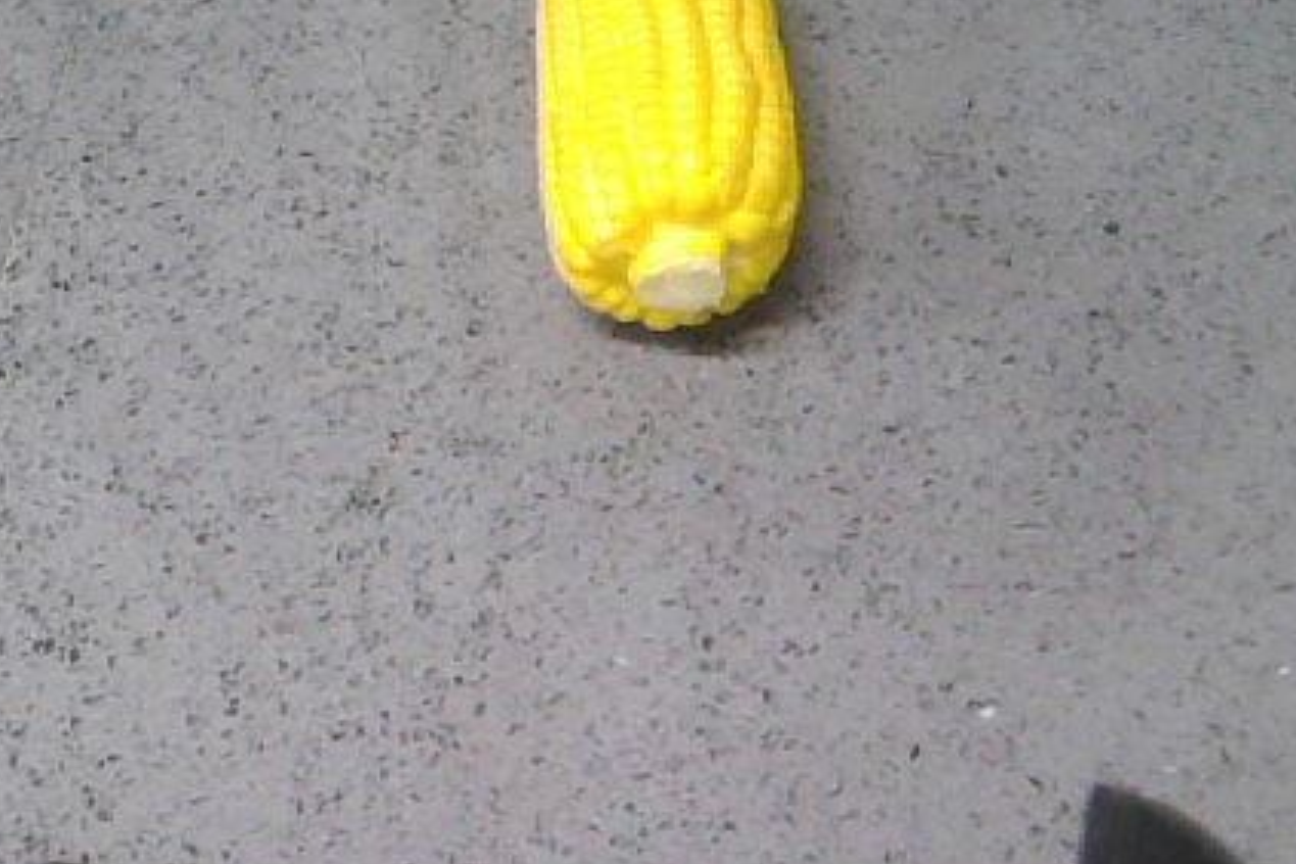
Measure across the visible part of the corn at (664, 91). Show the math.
Actual span ≈ 5.2 cm
Endpoints: (537, 91), (792, 91)
Span in the image = 792 - 537 = 255 px
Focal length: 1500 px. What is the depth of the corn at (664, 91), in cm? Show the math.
Distance = focal length * actual span / span in the image = 1500 * 5.2 / 255 = 30.6 cm
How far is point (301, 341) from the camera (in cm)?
31.3
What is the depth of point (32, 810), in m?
0.26
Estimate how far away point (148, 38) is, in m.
0.36
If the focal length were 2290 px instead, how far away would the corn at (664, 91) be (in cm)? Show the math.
Distance = focal length * actual span / span in the image = 2290 * 5.2 / 255 = 46.7 cm
